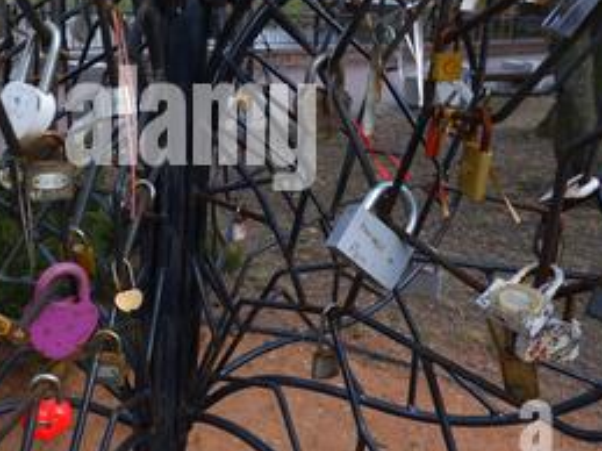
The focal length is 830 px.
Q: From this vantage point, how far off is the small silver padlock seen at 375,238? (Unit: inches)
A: 23 inches
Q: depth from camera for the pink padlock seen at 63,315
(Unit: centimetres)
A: 63 centimetres
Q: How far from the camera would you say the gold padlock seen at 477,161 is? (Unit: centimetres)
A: 67 centimetres
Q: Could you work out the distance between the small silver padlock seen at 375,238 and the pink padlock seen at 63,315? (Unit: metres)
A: 0.24 metres
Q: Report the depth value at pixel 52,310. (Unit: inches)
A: 25 inches
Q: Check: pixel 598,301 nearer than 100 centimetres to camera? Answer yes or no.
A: Yes
